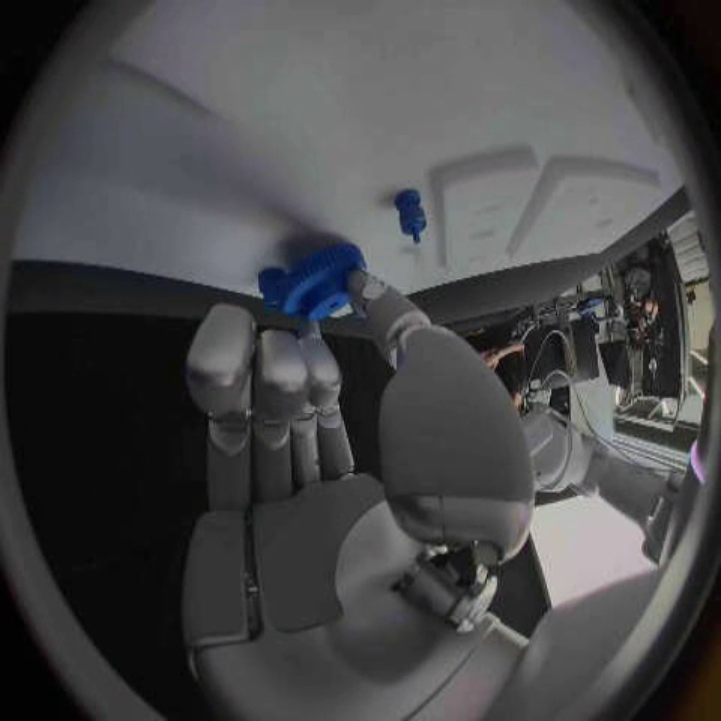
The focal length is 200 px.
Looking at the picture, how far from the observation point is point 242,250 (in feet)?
0.345

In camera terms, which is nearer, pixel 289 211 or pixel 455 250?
pixel 289 211

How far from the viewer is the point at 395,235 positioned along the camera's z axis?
12.4 cm

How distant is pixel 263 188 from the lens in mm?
70

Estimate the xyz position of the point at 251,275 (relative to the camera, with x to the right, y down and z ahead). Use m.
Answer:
(-0.078, -0.051, 0.136)

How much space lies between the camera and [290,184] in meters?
0.072

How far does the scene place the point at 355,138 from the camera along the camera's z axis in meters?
0.058

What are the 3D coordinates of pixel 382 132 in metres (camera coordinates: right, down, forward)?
(0.010, -0.067, 0.056)

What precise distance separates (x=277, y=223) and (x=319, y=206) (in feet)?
0.077

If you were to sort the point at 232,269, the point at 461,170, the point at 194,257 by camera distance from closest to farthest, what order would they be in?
1. the point at 461,170
2. the point at 194,257
3. the point at 232,269

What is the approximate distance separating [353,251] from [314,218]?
0.094 feet

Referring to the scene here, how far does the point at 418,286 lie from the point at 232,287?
0.635 feet

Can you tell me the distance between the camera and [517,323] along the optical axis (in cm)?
112.6

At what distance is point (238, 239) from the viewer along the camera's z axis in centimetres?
9.5

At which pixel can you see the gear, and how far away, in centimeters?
(311, 281), 11.6 centimeters

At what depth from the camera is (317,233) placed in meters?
0.110

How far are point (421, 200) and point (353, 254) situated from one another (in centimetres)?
4.6
